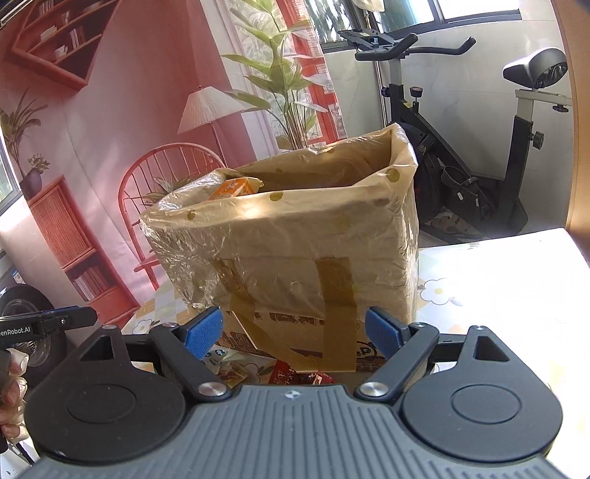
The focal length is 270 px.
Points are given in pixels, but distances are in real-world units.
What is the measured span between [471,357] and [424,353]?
0.015 meters

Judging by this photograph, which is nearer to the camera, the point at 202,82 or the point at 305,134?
the point at 202,82

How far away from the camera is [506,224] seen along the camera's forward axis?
2.514ft

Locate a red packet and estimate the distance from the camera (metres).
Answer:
(291, 374), 0.308 metres

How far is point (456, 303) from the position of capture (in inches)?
12.79

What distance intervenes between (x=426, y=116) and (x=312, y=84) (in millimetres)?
679

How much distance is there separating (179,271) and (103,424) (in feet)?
0.956

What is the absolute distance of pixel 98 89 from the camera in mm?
622

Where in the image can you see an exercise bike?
(447, 146)

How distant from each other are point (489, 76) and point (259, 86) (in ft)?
3.034

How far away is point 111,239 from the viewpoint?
2.681 feet

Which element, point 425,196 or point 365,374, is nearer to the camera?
point 365,374

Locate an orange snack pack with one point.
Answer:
(232, 188)

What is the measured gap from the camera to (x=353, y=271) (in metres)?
0.209

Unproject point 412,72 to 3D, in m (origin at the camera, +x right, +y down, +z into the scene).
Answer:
(0.609, -0.869, 1.115)

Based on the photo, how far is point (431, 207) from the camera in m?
1.121

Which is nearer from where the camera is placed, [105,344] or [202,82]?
[105,344]

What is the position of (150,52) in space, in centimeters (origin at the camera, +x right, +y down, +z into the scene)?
(-46.6, -62.4, 64.9)

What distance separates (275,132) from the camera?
0.935 m

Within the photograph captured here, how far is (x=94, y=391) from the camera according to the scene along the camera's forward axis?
46 mm
